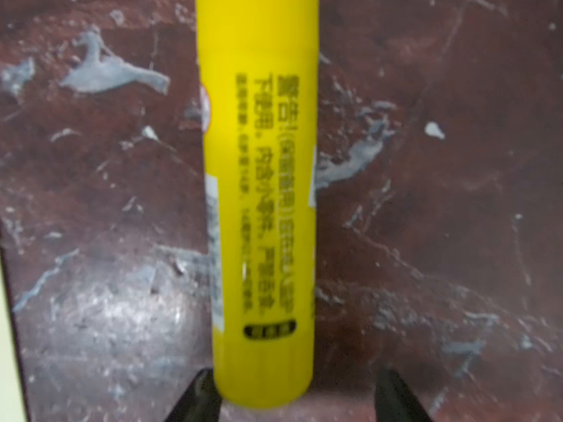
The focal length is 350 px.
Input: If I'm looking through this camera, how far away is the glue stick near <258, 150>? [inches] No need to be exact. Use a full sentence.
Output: The glue stick near <258, 150> has a depth from the camera of 3 in.
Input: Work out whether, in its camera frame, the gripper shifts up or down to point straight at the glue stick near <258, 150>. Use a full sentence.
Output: To be aimed dead at the glue stick near <258, 150>, I should move in my camera view up.
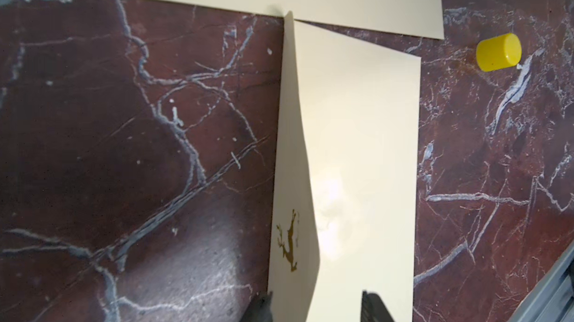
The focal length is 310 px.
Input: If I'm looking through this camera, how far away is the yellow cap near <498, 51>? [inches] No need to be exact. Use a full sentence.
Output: The yellow cap near <498, 51> has a depth from the camera of 10 in.
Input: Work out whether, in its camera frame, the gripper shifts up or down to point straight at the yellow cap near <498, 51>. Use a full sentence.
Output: To be aimed dead at the yellow cap near <498, 51>, I should move in my camera view up.
